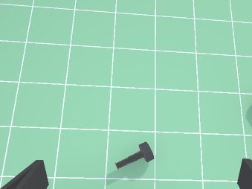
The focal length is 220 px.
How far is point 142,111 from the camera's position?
0.147 metres

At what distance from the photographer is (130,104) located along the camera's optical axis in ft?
0.489

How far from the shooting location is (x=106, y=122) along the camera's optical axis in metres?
0.144

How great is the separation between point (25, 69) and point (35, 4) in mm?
55

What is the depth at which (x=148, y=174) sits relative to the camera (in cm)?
13.1

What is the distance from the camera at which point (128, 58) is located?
163mm

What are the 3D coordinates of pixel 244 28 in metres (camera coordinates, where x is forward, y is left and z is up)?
(0.175, -0.095, 0.052)

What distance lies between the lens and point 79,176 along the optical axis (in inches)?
5.13

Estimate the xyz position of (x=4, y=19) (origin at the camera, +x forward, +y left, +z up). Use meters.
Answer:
(0.174, 0.088, 0.053)

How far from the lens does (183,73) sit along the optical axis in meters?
0.159

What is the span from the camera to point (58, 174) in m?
0.131

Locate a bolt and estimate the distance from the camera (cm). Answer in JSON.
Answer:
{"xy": [142, 153], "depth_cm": 12.8}
